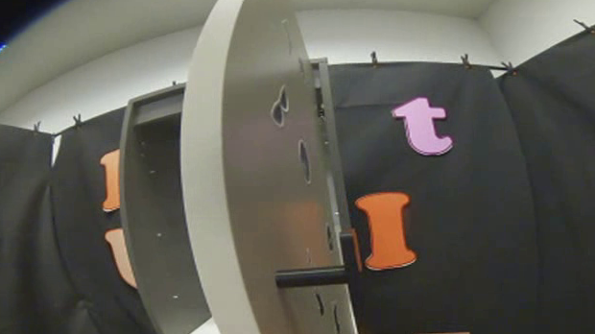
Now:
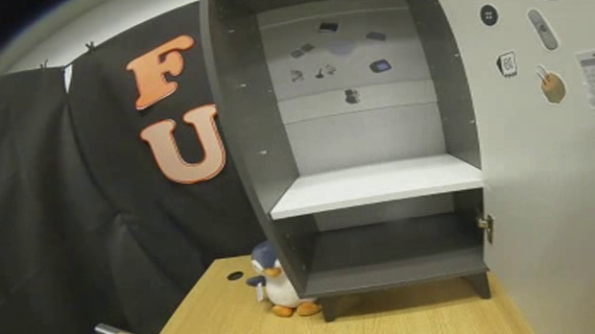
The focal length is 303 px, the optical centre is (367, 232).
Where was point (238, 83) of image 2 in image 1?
[151, 229]
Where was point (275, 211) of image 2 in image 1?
out of view
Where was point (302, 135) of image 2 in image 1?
hidden
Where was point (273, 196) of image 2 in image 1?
[182, 329]
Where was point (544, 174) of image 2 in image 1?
out of view
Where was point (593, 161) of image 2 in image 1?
out of view
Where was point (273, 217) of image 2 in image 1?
out of view
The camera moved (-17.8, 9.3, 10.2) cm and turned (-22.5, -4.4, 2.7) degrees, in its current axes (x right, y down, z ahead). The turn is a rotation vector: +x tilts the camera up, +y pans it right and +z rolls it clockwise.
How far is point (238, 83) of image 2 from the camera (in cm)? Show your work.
In image 1: (151, 229)
Lens distortion: too large to triangulate
Estimated depth ~ 40.3 cm
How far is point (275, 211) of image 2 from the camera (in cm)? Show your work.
In image 1: out of view, so can't triangulate
Estimated depth ~ 48.5 cm
